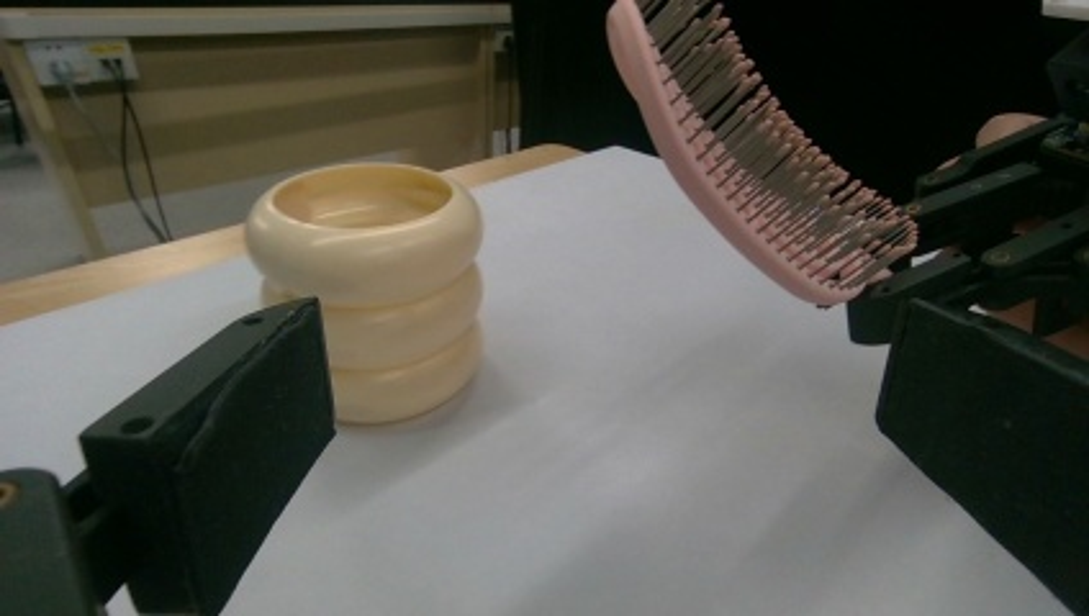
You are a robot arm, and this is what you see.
camera-to-pink hairbrush near (810, 224) distance: 16 centimeters
camera-to-cream ribbed cup near (407, 245) distance: 22 centimeters
width of the cream ribbed cup near (407, 245): 10 centimeters
